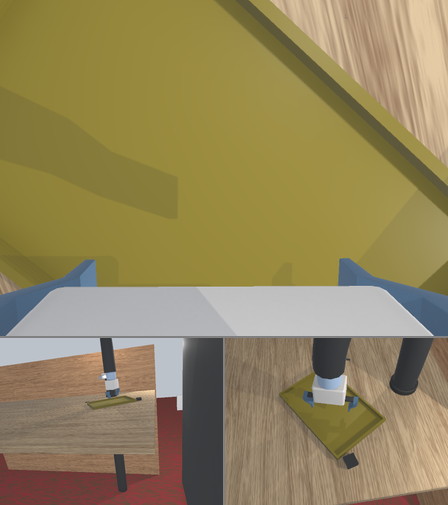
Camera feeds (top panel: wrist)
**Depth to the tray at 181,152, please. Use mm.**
I'd estimate 155 millimeters.

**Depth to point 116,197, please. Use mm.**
I'd estimate 158 millimeters.

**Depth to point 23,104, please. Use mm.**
I'd estimate 150 millimeters.

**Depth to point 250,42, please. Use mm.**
I'd estimate 147 millimeters.

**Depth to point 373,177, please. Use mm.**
I'd estimate 158 millimeters.

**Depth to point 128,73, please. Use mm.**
I'd estimate 148 millimeters.

